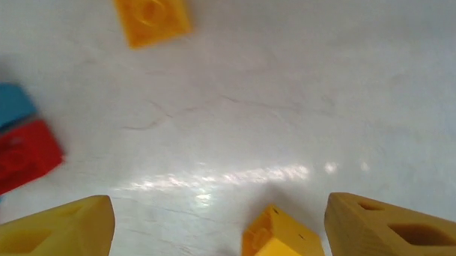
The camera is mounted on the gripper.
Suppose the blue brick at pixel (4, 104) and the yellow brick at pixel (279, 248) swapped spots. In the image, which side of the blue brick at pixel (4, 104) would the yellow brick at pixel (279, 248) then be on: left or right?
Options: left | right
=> left
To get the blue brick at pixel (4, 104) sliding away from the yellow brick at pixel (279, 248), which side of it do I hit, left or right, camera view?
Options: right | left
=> right
